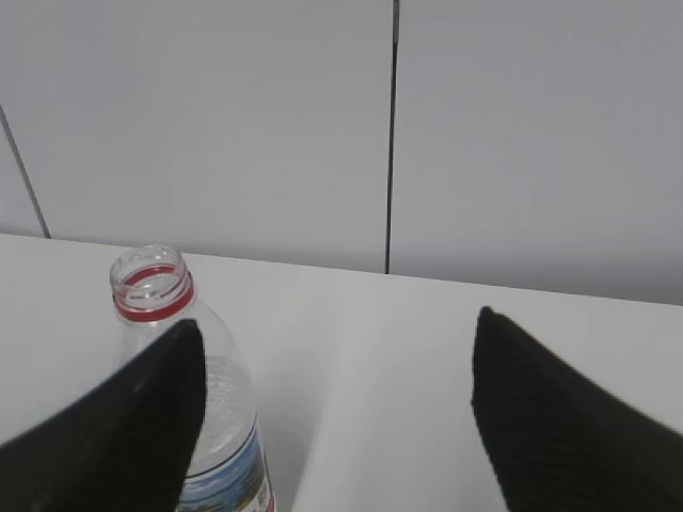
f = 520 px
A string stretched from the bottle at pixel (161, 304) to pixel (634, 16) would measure 39.0 cm.
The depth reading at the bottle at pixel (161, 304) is 20.9 cm.
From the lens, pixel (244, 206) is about 56.0 cm away.
